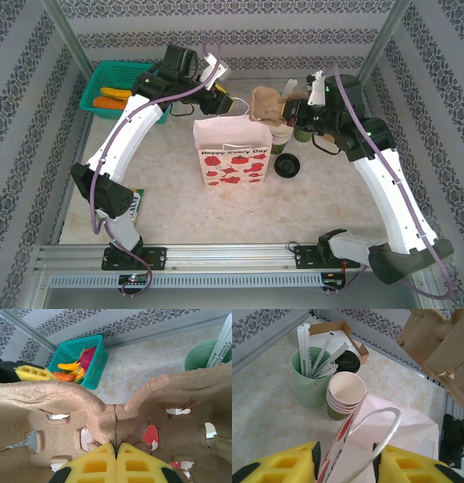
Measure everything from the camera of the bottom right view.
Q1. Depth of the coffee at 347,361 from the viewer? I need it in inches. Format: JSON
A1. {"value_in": 16}

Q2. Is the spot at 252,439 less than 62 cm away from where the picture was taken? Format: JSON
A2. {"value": true}

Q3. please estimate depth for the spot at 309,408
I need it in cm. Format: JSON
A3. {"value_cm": 45}

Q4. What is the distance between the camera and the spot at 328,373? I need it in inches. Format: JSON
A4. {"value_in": 12}

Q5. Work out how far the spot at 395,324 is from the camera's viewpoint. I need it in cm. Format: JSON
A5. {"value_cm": 60}

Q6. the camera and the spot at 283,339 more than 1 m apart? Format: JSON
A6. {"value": false}

